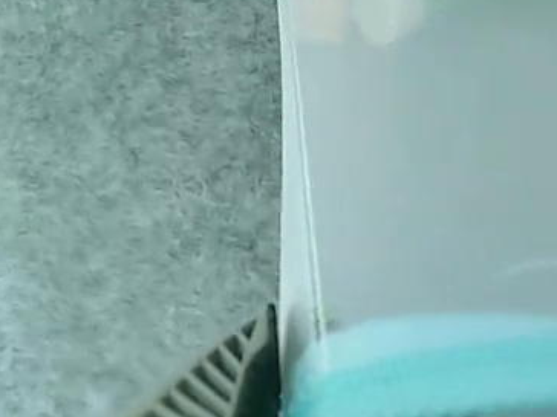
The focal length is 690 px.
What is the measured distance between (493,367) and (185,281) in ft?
0.499

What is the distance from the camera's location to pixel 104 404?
0.236 meters

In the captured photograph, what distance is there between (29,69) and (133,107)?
0.037 m

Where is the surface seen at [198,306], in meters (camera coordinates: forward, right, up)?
(0.235, -0.027, -0.033)

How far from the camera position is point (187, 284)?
0.236 meters

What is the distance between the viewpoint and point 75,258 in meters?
0.241

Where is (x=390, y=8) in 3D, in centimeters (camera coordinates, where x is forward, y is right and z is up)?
(21.9, 3.6, 6.3)

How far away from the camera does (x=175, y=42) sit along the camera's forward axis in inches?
9.54

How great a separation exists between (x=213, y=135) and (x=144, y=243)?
4.3 centimetres

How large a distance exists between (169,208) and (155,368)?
5.4cm

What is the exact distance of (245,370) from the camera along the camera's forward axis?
0.113 meters

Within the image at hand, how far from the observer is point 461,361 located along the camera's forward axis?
99 millimetres

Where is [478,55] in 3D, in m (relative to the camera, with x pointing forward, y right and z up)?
(0.209, 0.061, 0.047)

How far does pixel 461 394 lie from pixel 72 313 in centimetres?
17.2

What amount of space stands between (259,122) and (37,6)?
3.31 inches

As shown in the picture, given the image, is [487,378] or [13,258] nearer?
[487,378]

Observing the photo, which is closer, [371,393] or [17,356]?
[371,393]

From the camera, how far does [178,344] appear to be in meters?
0.235

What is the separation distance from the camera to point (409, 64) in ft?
0.685

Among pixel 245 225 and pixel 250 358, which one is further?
pixel 245 225

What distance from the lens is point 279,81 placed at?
23.8 cm
